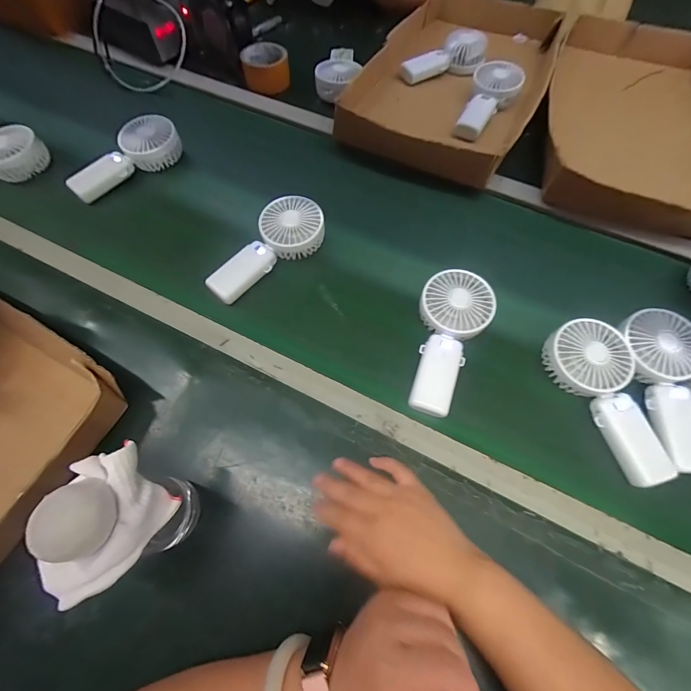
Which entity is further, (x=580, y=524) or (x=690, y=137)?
(x=690, y=137)

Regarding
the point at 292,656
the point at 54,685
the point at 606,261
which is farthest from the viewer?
the point at 606,261

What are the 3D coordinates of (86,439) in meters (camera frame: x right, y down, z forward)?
(-0.256, 0.093, 0.337)

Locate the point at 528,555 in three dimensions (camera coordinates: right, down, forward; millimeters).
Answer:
(175, 201, 327)

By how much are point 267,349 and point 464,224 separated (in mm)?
382

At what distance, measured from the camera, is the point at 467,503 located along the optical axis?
344 millimetres

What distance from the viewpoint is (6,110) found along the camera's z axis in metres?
0.651

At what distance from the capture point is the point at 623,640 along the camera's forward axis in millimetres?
301

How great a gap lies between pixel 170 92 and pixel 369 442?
774mm

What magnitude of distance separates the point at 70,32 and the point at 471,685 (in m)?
1.255

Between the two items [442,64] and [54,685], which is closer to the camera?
[54,685]

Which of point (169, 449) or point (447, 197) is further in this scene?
point (447, 197)

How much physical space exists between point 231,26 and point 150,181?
0.316 m

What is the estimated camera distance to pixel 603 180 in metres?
0.554

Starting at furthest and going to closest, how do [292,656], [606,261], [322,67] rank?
1. [322,67]
2. [606,261]
3. [292,656]

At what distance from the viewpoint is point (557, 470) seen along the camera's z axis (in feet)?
1.303

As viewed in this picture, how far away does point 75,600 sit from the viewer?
21.1 cm

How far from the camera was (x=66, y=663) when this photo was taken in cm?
29.0

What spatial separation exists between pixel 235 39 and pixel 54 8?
0.452 m

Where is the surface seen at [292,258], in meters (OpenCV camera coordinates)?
(-0.074, -0.123, 0.480)

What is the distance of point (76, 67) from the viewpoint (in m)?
0.829

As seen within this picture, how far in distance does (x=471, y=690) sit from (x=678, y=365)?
39.4 cm

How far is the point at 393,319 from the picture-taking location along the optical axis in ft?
1.538
